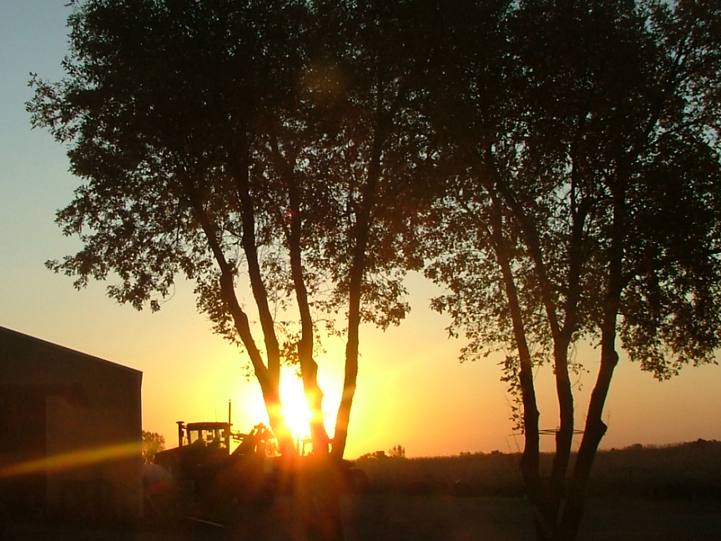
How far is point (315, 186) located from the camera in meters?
16.1

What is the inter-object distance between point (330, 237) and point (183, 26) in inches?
176

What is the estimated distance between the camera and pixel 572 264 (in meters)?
16.5

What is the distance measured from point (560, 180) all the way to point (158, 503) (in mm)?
19653

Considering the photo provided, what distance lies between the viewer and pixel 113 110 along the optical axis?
15.1 metres

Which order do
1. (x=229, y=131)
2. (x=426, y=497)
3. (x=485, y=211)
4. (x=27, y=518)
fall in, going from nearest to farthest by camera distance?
(x=229, y=131)
(x=485, y=211)
(x=27, y=518)
(x=426, y=497)

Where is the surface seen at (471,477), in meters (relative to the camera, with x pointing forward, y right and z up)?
(56.34, 6.47, -12.15)

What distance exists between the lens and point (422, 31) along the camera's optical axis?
15.0 m

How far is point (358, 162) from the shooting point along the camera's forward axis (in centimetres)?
1638

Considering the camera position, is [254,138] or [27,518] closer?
[254,138]

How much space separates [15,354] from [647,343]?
17.9m

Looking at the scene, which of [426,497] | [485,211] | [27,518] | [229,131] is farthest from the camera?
[426,497]

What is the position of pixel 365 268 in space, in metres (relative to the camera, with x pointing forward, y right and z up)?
(17.25, 0.09, 0.04)

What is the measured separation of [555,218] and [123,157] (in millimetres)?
7768

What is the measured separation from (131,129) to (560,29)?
7.48 meters

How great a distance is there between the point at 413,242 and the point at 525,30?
4.23m

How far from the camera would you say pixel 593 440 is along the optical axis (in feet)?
55.6

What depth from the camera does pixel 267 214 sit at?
1655cm

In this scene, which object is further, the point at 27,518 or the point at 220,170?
the point at 27,518

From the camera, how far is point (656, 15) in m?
16.8

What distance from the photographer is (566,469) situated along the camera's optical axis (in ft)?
56.3

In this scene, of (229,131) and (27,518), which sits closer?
(229,131)

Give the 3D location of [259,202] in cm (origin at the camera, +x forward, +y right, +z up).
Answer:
(1632, -178, 119)
